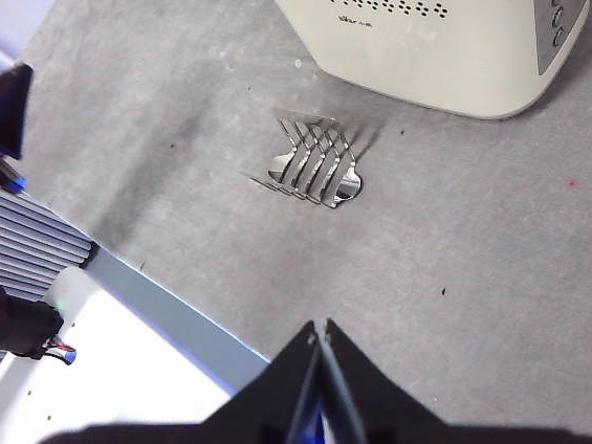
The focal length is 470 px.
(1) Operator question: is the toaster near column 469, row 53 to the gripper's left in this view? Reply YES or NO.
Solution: NO
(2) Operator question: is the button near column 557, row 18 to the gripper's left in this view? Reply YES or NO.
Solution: NO
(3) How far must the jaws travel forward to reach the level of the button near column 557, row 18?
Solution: 27.2 cm
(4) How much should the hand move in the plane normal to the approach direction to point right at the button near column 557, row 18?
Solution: 17.0 cm to the right, then 9.9 cm up
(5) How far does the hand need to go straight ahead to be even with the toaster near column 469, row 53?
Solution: 26.3 cm
